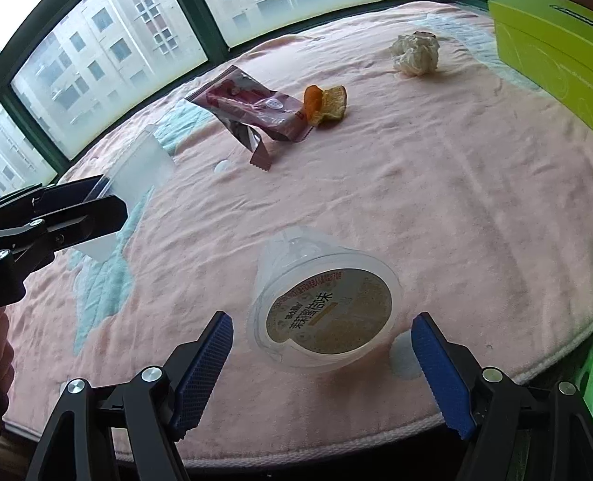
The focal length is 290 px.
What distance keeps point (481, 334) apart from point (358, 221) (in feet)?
0.340

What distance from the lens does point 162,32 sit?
51.8 centimetres

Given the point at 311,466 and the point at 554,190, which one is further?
the point at 554,190

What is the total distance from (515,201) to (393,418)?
0.150m

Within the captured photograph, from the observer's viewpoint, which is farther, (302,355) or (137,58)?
(137,58)

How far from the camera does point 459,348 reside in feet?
0.270

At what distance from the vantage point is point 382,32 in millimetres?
395

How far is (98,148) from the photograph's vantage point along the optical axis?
59.9 cm

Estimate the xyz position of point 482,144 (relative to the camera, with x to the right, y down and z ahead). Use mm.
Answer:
(143, -76, 180)

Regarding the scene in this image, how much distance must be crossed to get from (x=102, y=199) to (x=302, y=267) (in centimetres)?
10.3

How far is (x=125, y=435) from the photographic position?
151 mm

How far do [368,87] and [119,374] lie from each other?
1.224 ft

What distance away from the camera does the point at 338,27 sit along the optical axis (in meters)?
0.482

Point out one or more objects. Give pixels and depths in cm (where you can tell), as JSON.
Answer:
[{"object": "pink wrapper", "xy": [249, 103], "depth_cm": 27.4}, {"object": "blanket", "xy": [436, 182], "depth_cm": 17.7}, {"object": "green box", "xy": [576, 61]}, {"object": "cup", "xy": [324, 308], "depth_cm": 11.0}, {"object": "orange peel", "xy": [324, 103], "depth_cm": 25.3}, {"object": "crumpled tissue", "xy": [415, 54], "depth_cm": 23.6}]

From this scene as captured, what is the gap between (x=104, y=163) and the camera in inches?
19.99

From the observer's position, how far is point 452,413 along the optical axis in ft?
0.218

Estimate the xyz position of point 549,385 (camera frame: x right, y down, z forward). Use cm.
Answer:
(12.6, 7.5, 8.9)

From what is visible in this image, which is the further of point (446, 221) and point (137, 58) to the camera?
point (137, 58)
